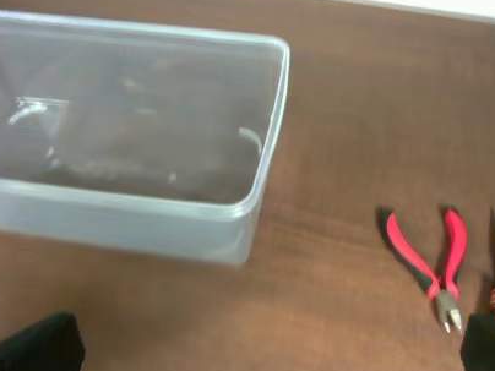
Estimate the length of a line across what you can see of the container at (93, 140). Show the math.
Actual span: about 20.2 cm
Edges: (66, 239), (91, 19)
Span in pixels = sqrt((91 - 66)^2 + (239 - 19)^2) = 221 px
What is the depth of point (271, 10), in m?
0.563
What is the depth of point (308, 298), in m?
0.313
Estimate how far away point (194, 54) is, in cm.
37.3
